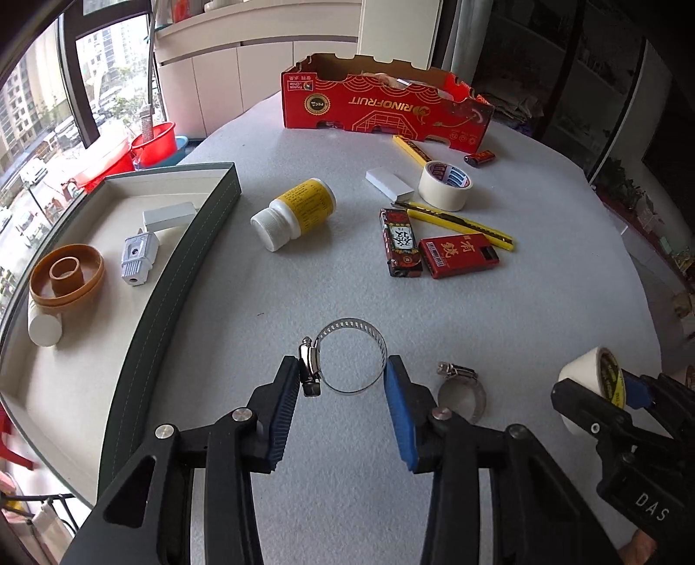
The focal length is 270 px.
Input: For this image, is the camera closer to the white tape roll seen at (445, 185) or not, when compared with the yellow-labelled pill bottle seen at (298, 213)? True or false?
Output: false
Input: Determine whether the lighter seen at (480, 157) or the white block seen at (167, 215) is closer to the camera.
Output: the white block
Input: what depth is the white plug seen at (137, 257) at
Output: roughly 16.4 cm
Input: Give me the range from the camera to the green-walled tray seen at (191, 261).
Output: roughly 17.3 cm
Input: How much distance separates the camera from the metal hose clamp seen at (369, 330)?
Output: roughly 14.0 cm
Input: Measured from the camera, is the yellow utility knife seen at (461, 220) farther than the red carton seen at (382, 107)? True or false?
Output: false
